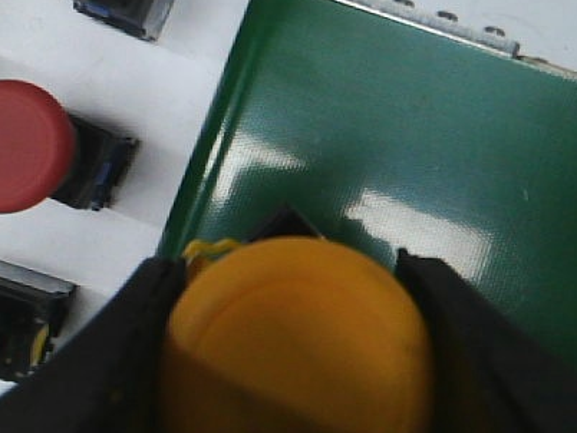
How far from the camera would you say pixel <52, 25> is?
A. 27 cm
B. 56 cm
A.
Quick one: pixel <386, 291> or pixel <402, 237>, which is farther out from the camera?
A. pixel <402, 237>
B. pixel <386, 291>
A.
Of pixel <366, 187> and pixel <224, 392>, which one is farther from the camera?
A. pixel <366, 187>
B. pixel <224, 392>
A.
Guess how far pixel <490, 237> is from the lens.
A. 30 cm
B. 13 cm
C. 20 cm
C.
